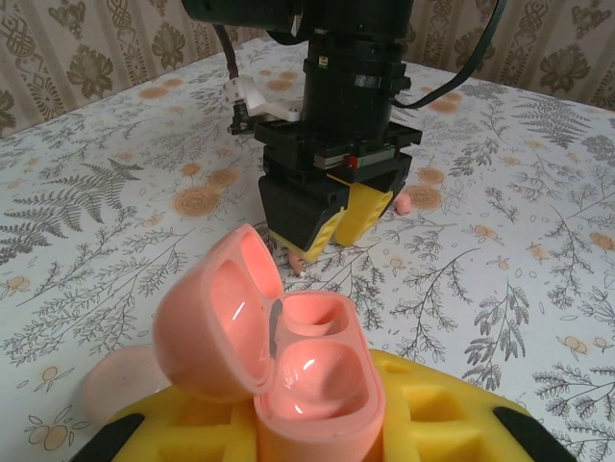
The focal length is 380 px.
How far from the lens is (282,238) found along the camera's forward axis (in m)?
0.258

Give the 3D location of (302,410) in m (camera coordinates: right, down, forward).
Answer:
(-0.001, 0.030, 0.063)

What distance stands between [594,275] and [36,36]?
0.653 m

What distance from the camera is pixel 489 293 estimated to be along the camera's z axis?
0.287 m

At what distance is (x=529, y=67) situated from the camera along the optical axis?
1.979 feet

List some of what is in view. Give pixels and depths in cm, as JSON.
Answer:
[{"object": "charging case", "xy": [303, 395], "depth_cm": 6.7}]

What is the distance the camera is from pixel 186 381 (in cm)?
5.9

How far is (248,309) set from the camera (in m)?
0.074

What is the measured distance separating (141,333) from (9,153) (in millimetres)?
313

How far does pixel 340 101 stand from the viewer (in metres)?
0.216

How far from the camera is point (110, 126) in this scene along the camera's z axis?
1.513ft

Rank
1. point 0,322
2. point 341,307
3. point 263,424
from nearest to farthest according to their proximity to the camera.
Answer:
point 263,424 < point 341,307 < point 0,322

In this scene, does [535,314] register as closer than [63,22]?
Yes

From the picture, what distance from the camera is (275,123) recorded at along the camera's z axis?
246mm

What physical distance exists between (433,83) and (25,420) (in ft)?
2.009

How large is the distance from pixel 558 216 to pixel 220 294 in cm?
38.5

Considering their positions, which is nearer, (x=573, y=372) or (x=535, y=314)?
(x=573, y=372)

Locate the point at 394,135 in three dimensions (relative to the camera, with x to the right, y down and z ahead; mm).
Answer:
(55, -63, 246)
